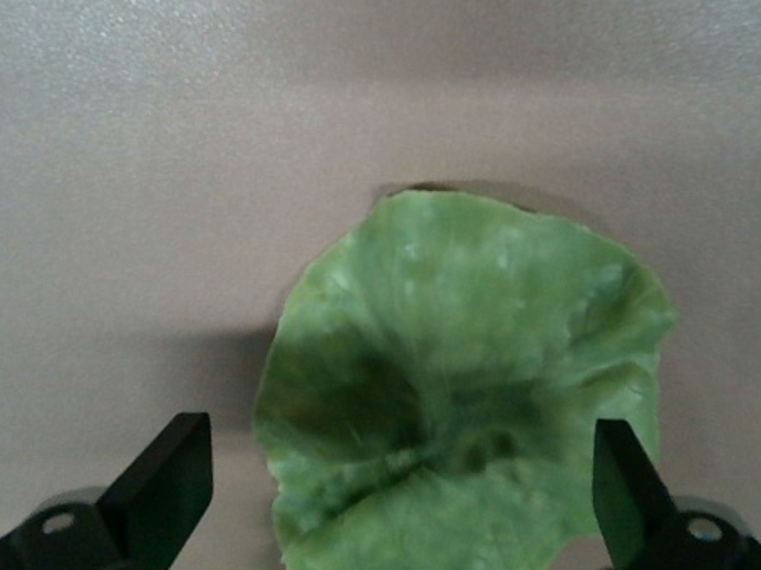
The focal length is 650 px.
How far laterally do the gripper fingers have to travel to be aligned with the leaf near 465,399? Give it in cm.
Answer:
1.5 centimeters to the right.
